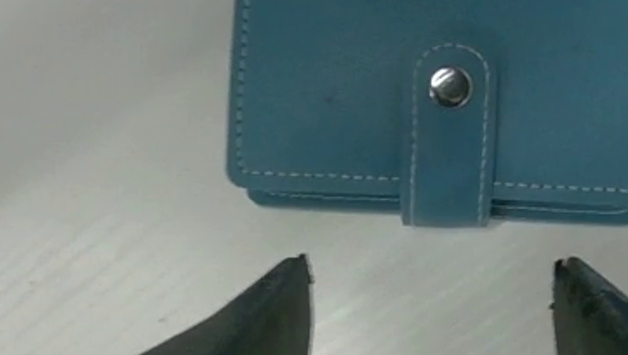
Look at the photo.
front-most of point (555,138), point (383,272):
point (555,138)
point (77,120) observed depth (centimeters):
21
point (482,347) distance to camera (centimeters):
19
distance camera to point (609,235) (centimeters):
19
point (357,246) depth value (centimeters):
20
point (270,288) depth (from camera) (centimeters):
13
